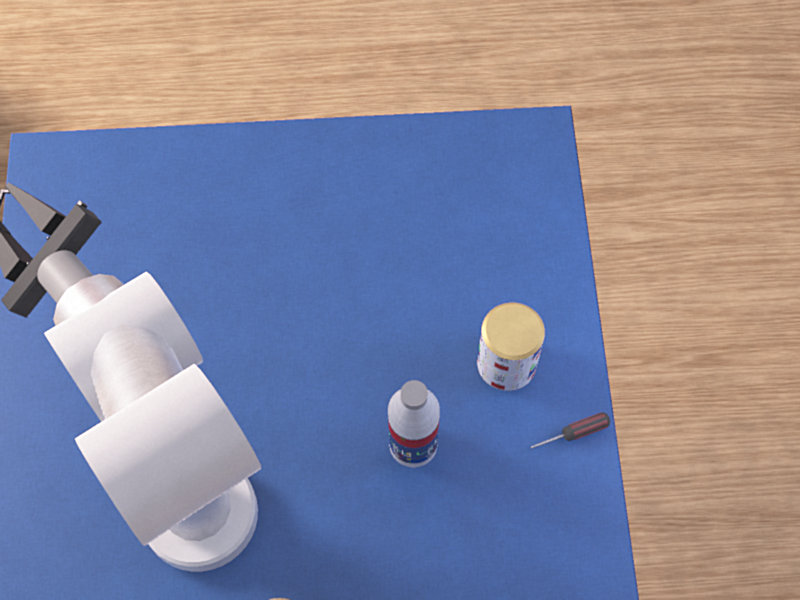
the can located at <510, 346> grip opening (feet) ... 0.2
